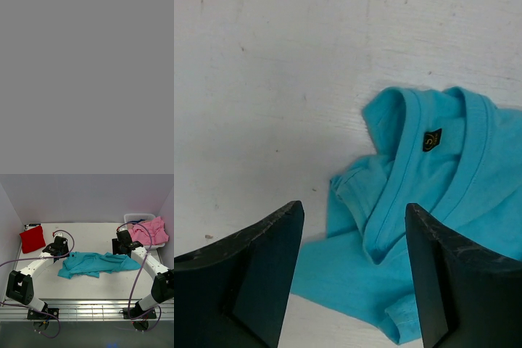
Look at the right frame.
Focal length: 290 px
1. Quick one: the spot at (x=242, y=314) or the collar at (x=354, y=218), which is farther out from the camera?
the collar at (x=354, y=218)
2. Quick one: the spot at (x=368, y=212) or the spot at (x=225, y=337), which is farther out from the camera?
the spot at (x=368, y=212)
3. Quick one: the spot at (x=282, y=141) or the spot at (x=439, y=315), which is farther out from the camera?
the spot at (x=282, y=141)
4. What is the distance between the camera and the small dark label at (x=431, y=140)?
0.225 meters
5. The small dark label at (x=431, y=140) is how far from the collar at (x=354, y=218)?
0.089 meters
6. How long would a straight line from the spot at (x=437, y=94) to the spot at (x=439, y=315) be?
0.194 meters
